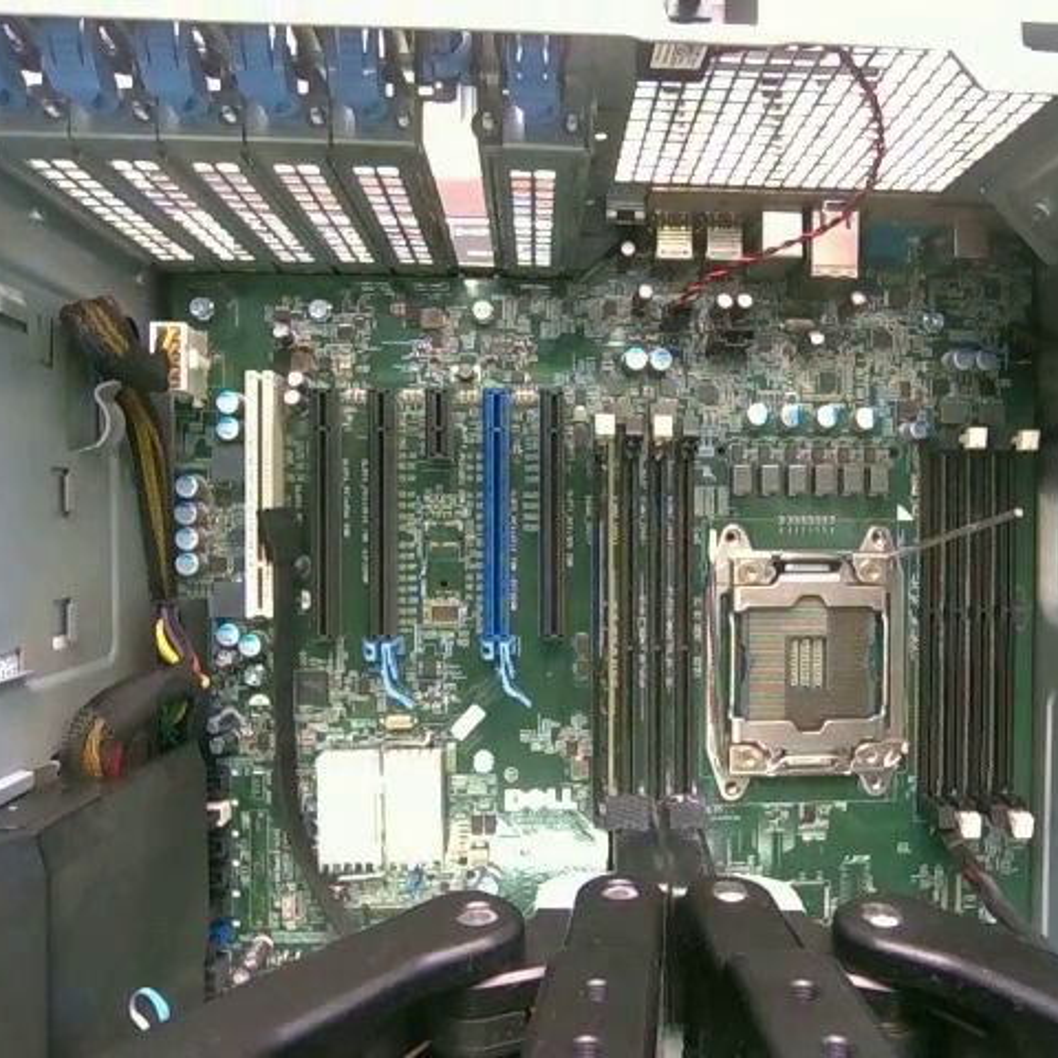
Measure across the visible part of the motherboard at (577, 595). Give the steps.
True span ≈ 30.8 cm
Edges: (214, 620), (1032, 566)
Apparent span = √((1032 - 214)² + (620 - 566)²) = 820 px
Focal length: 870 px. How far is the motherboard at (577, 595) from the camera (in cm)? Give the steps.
Distance from the camera = focal length × true span / apparent span = 870 × 30.8 / 820 = 32.7 cm
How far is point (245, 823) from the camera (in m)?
0.314
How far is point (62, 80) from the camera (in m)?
0.192
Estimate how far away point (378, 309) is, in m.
0.315
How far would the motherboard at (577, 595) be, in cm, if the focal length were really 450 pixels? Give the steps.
Distance from the camera = focal length × true span / apparent span = 450 × 30.8 / 820 = 16.9 cm
